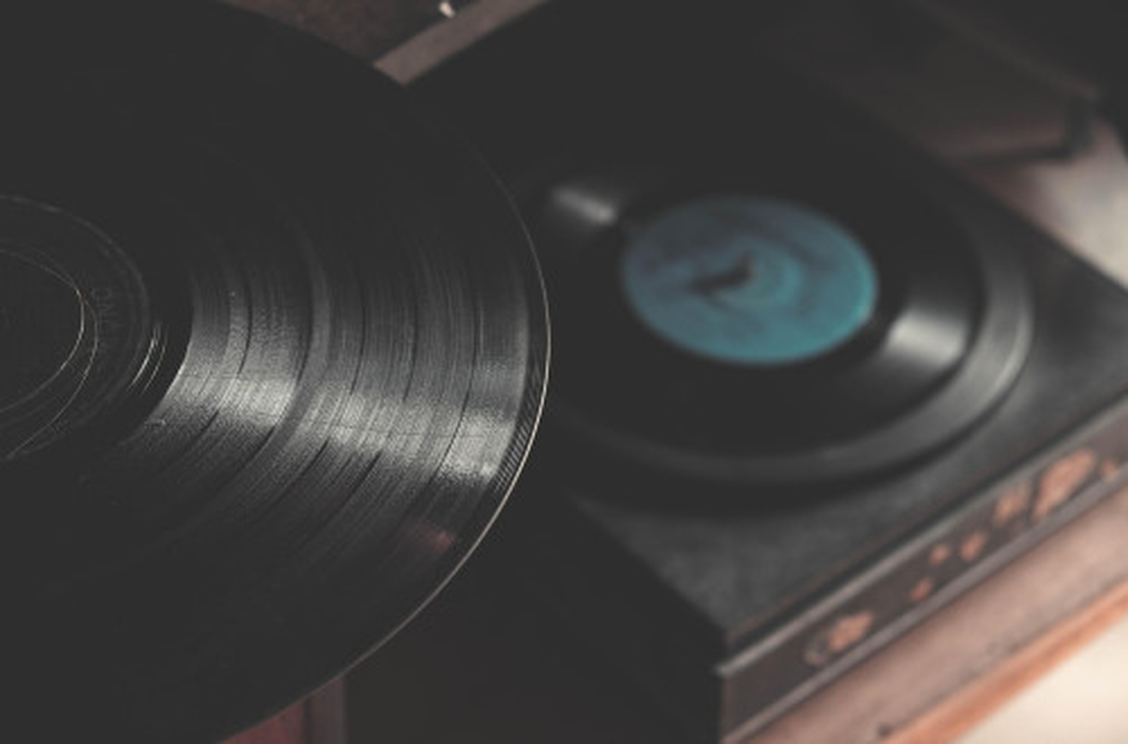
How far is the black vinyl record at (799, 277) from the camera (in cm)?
104.0
